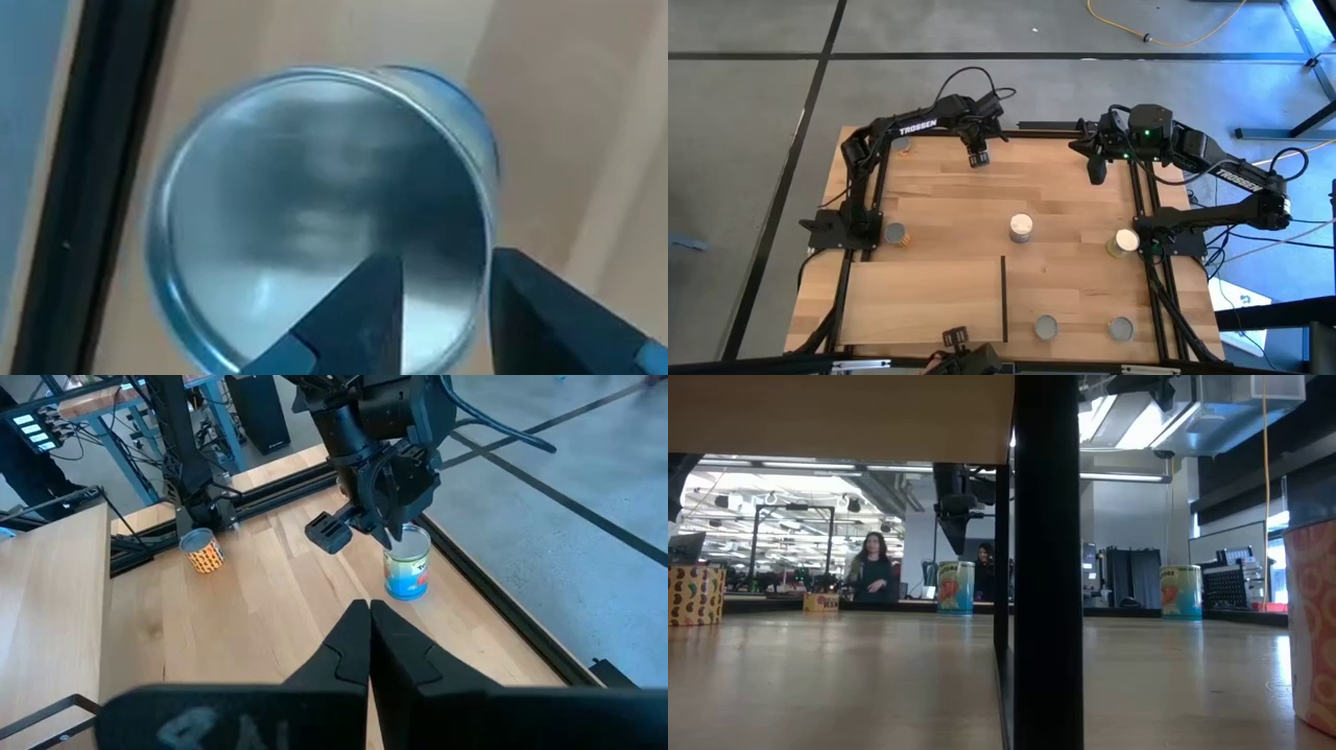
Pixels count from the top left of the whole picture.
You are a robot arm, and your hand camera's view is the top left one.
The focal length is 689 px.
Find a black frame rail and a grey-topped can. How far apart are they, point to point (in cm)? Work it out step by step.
Black frame rail: pixel (130, 88), depth ~ 22.2 cm
Grey-topped can: pixel (323, 261), depth ~ 13.6 cm
Difference in the image plane ~ 8.2 cm
Depth difference = 22.2 - 13.6 = 8.6 cm
Distance = sqrt(difference in the image plane**2 + depth difference**2) = sqrt(8.2**2 + 8.6**2) = 11.9 cm
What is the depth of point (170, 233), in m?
0.139
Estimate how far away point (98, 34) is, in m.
0.215
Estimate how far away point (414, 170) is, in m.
0.130
